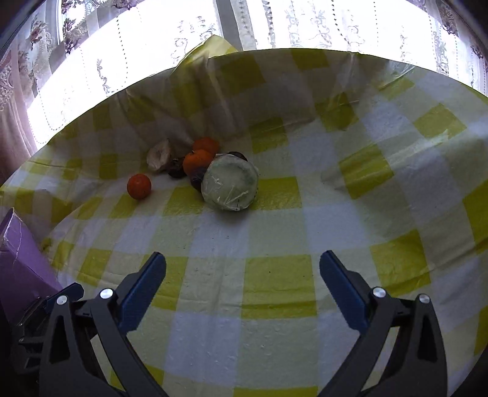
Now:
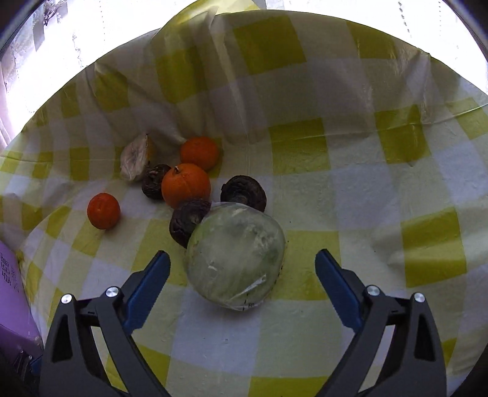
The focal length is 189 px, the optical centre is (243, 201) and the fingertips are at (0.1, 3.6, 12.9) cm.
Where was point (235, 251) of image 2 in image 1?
[229, 176]
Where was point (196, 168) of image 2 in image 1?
[205, 151]
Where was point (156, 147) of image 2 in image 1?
[174, 148]
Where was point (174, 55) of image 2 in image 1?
[185, 86]
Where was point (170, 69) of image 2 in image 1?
[183, 95]
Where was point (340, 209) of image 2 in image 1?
[296, 164]
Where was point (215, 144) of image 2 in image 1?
[215, 142]
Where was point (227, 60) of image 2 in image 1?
[218, 87]
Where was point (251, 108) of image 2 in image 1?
[235, 116]
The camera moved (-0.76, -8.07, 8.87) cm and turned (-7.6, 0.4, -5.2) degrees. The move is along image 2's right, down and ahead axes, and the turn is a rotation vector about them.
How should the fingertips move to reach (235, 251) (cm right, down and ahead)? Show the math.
Match in image 1: (229, 176)
Lens distortion: small
With the camera's turn undone = (229, 176) rotated by (7.6, -0.4, 5.2) degrees = (231, 149)
Parallax in y = 149 - 251 = -102 px
Pixels from centre = 149 - 201 = -52 px
Depth = (focal length * move down - pixels from centre * move ahead) / parallax = (189 * (-8.07) - (-52) * 8.87) / (-102) = (-1525.23 - (-461.24)) / (-102) = -1063.99 / (-102) = 10.4 cm
Right of the camera = (x - centre x) * depth / focal length = (235 - 243) * 10.4 / 189 = -0.4 cm
Down from the camera = (y - centre y) * depth / focal length = (251 - 201) * 10.4 / 189 = 2.8 cm
From the fingertips = (right, down, depth) - fingertips = (-0.4, 2.8, 10.4) - (0.1, 3.6, 12.9) = (-0.5, -0.8, -2.5) cm
Between the fingers? maybe
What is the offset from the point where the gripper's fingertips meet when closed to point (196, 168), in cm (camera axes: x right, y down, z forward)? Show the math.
Match in image 1: (205, 151)
Lens distortion: small
With the camera's turn undone = (205, 151) rotated by (7.6, -0.4, 5.2) degrees = (208, 119)
Parallax in y = 119 - 168 = -49 px
Pixels from centre = 119 - 201 = -82 px
Depth = (focal length * move down - pixels from centre * move ahead) / parallax = (189 * (-8.07) - (-82) * 8.87) / (-49) = (-1525.23 - (-727.34)) / (-49) = -797.89 / (-49) = 16.3 cm
Right of the camera = (x - centre x) * depth / focal length = (196 - 243) * 16.3 / 189 = -4.1 cm
Down from the camera = (y - centre y) * depth / focal length = (168 - 201) * 16.3 / 189 = -2.8 cm
From the fingertips = (right, down, depth) - fingertips = (-4.1, -2.8, 16.3) - (0.1, 3.6, 12.9) = (-4.2, -6.4, 3.4) cm
Between the fingers? no
